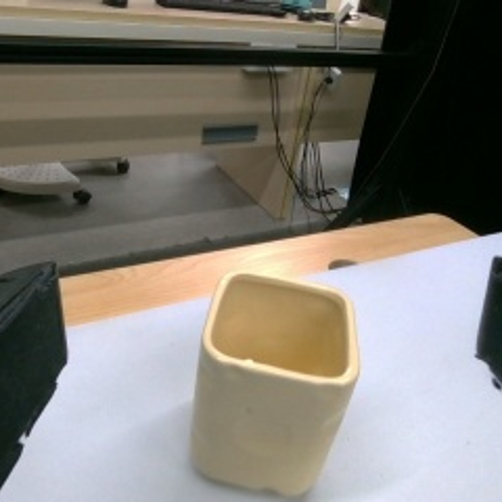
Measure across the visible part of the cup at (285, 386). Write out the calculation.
True size ~ 7.8 cm
Edges: (198, 371), (350, 398)
Size in pixels = sqrt((350 - 198)**2 + (398 - 371)**2) = 154 px
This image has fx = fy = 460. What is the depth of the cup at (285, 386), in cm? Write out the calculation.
Distance = focal length * true size / size in pixels = 460 * 7.8 / 154 = 23.3 cm
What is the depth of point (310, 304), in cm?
28.7
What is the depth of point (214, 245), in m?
1.665
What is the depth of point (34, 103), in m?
1.251
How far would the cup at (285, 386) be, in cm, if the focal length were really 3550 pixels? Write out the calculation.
Distance = focal length * true size / size in pixels = 3550 * 7.8 / 154 = 179.8 cm
